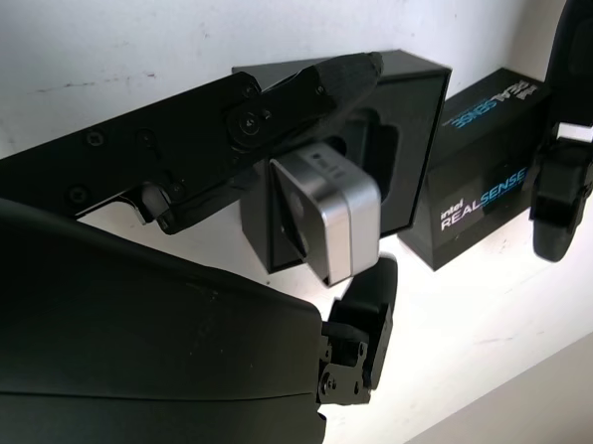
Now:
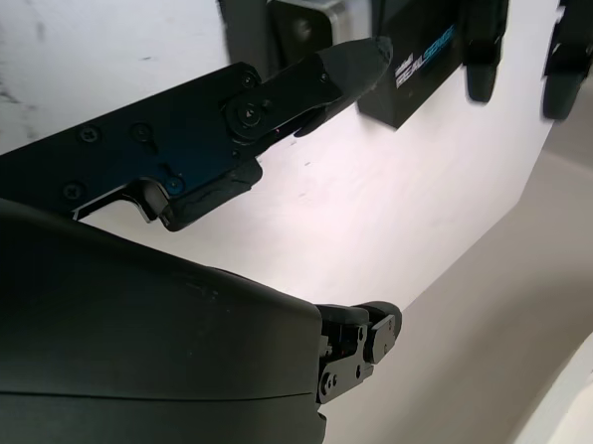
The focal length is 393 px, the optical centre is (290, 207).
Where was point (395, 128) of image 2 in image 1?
[434, 269]
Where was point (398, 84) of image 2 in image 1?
[444, 226]
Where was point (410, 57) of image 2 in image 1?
[460, 202]
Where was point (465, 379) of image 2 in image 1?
out of view
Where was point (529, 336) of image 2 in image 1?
out of view
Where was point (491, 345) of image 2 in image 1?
out of view
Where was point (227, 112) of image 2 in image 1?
on the gripper
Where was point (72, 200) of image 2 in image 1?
on the gripper
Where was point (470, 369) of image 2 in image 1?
out of view
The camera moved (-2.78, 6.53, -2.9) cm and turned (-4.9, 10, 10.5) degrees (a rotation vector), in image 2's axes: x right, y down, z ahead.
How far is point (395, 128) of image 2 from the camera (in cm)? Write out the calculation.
In image 1: (434, 269)
Lens distortion: small
Without the rotation = (434, 269) rotated by (4.9, -10, -10.5) degrees = (365, 213)
Disparity in y = 213 − 128 = 85 px
Pixels from centre = 213 − 207 = 6 px
Depth = (focal length × move down − pixels from centre × move ahead) ÷ disparity = (393 × 6.53 − 6 × (-2.9)) ÷ 85 = (2566.29 − (-17.4)) ÷ 85 = 2583.69 ÷ 85 = 30.4 cm
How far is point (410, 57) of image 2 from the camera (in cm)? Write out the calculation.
In image 1: (460, 202)
Lens distortion: small
Without the rotation = (460, 202) rotated by (4.9, -10, -10.5) degrees = (378, 146)
Disparity in y = 146 − 57 = 89 px
Pixels from centre = 146 − 207 = -61 px
Depth = (focal length × move down − pixels from centre × move ahead) ÷ disparity = (393 × 6.53 − (-61) × (-2.9)) ÷ 89 = (2566.29 − 176.9) ÷ 89 = 2389.39 ÷ 89 = 26.8 cm
